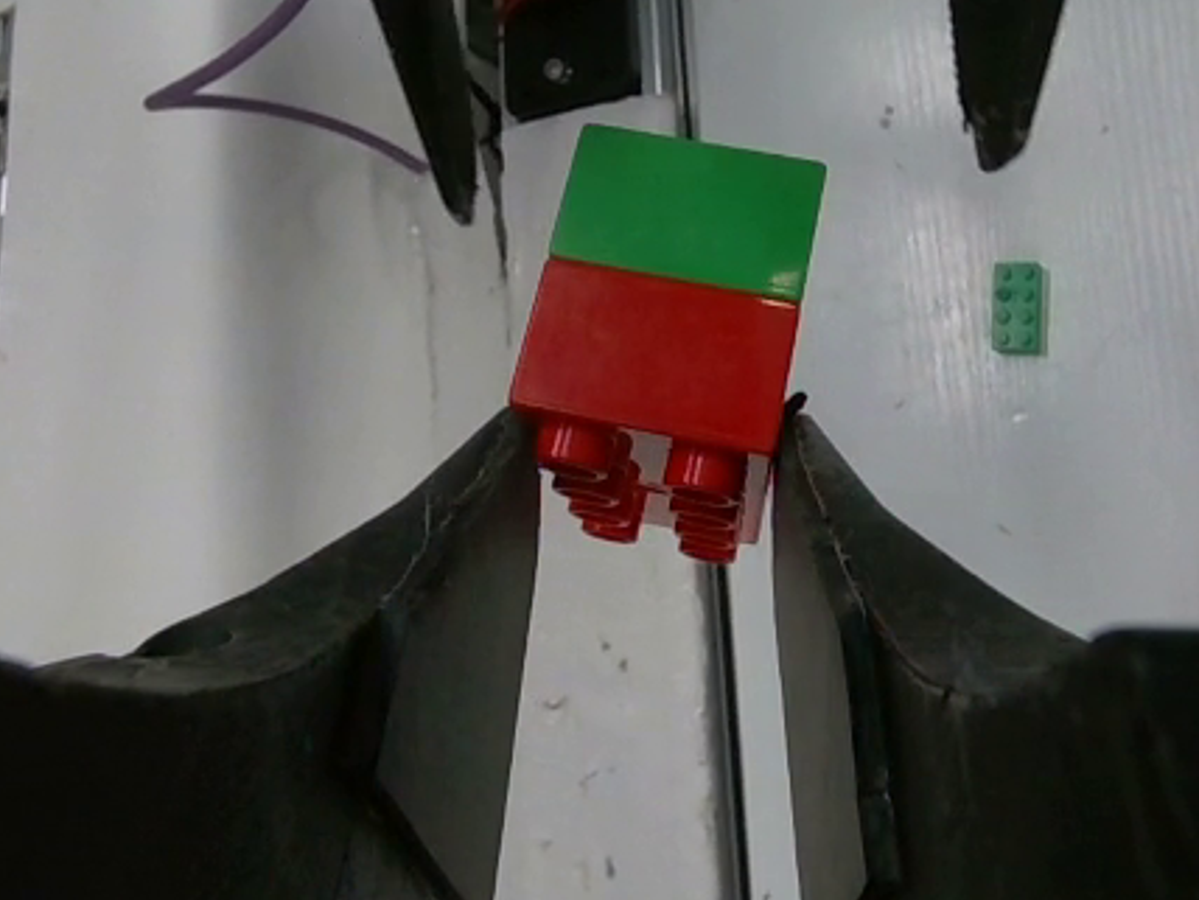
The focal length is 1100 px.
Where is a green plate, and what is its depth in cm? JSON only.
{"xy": [1021, 307], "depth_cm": 39.9}
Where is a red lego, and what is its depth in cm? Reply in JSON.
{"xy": [659, 349], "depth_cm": 13.0}
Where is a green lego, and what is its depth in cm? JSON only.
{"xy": [687, 214], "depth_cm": 13.7}
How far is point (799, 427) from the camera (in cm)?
13.4
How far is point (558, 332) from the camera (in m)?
0.13
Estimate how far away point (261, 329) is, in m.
0.60
